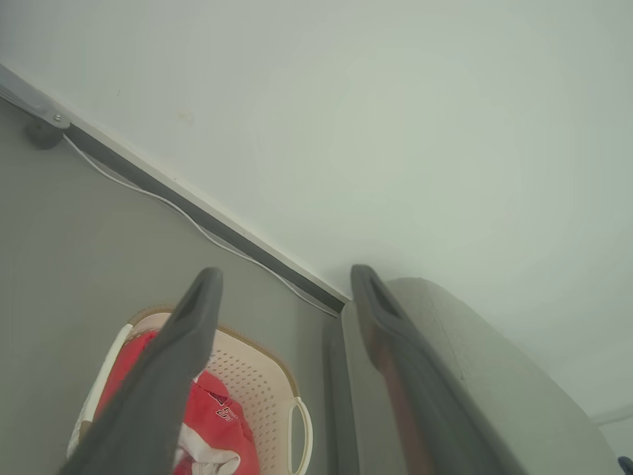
**Given point x=614, y=297 and point x=353, y=187, return the one closer to the camera.**
point x=353, y=187

**Not the pixel distance, the real one: how far is point x=308, y=350 from point x=235, y=46, in metres? Number only.**
0.698

**Range to point x=308, y=350, in metres? Number only.**
0.832

**In three-dimensional space, how far apart are point x=158, y=287 and point x=202, y=74, in metres? Number only.**
0.421

**How far is point x=235, y=46 from me, looking through this camera, in metres? Number only.**
0.578

**Camera distance of point x=158, y=287, in metres? Number only.**
0.620

**depth of point x=202, y=74
Answer in metres. Number only.**
0.604

